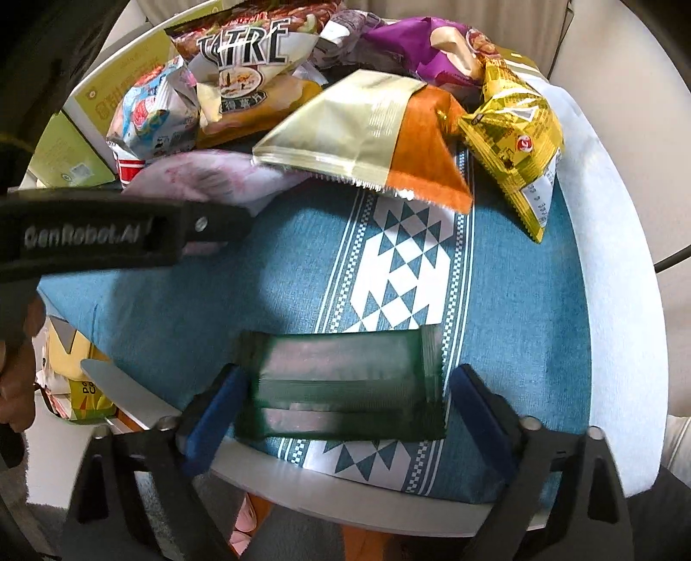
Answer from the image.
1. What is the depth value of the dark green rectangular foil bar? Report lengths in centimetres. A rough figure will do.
10 cm
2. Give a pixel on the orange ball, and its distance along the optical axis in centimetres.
Can't see any orange ball
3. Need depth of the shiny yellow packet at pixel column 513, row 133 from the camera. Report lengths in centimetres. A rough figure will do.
9 cm
